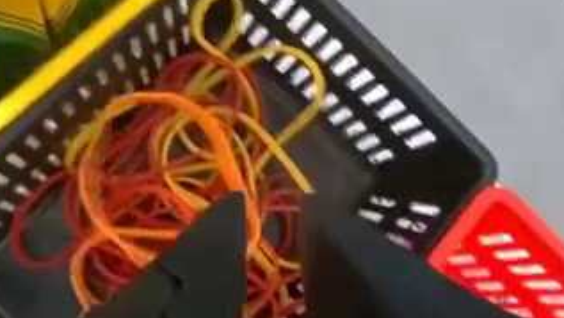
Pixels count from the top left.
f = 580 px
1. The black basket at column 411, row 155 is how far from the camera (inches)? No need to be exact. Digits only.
8
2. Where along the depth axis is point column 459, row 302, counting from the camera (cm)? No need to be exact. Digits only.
7
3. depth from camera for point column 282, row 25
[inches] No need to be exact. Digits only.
8
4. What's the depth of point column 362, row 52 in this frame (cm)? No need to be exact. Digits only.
18
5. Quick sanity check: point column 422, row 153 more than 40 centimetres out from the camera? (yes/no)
No.
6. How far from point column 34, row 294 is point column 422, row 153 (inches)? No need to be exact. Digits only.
5
